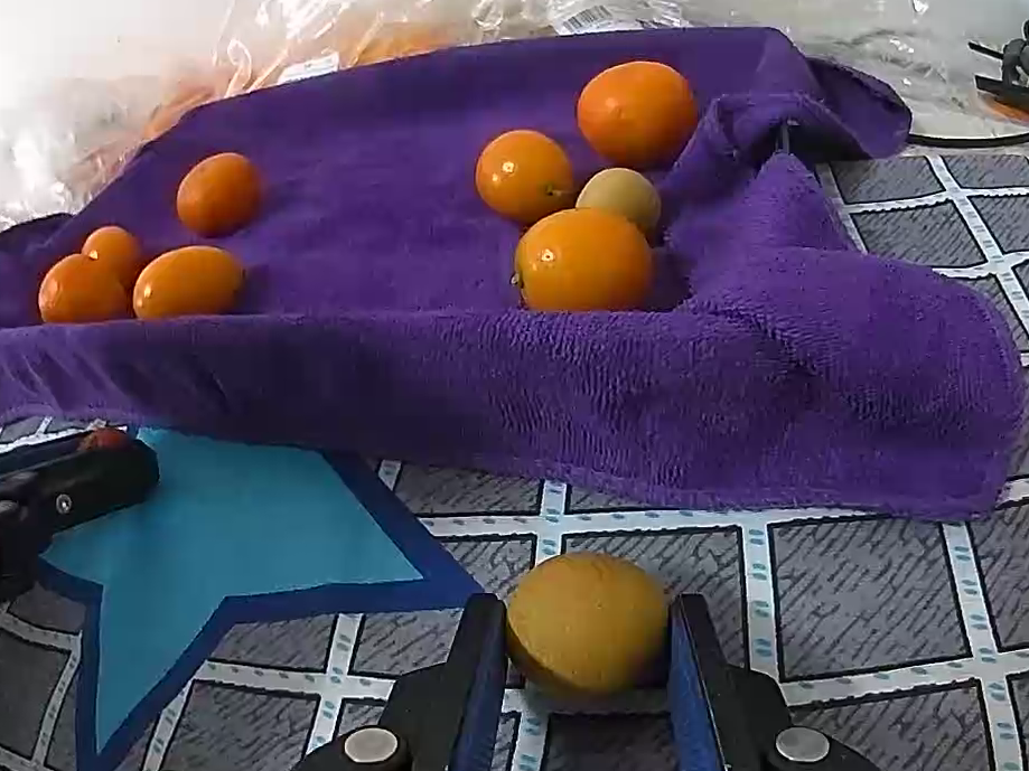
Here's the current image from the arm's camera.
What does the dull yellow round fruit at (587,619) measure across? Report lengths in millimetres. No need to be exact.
26 millimeters
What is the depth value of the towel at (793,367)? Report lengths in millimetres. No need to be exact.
122 millimeters
